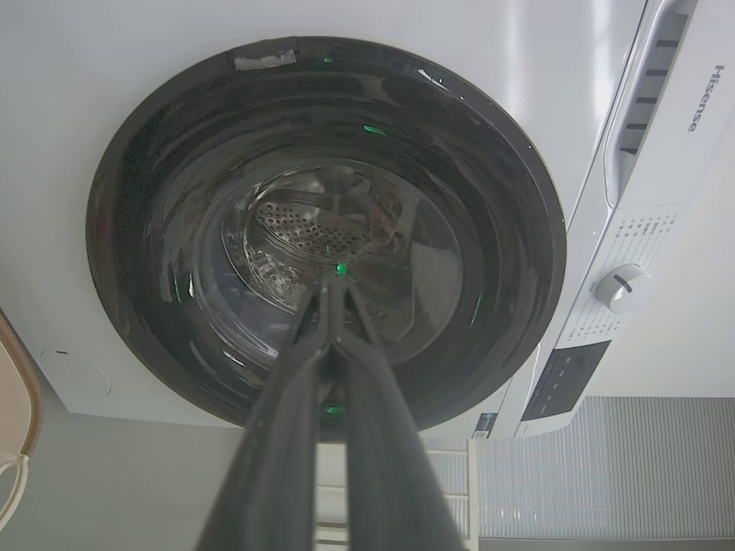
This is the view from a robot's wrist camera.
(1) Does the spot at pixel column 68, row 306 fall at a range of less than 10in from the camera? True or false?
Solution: false
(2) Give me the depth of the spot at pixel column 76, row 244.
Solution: 422mm
